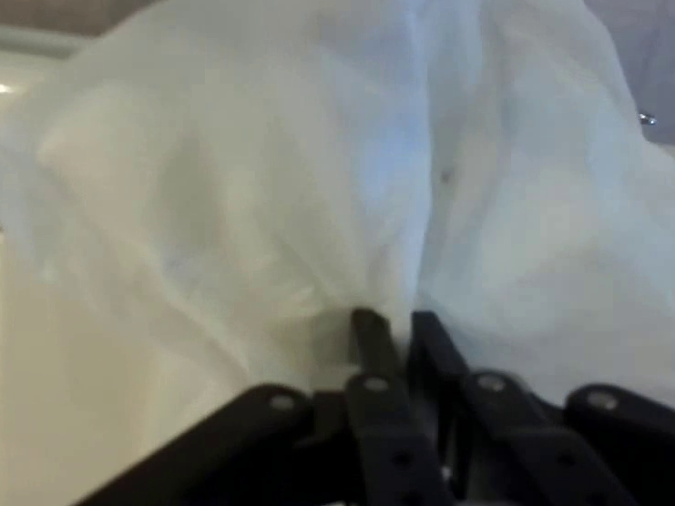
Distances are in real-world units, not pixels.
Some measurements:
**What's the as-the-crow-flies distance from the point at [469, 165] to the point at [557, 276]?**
3.6 centimeters.

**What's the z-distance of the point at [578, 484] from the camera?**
9.4 centimeters.

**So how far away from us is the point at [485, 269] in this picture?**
17.1 centimeters.

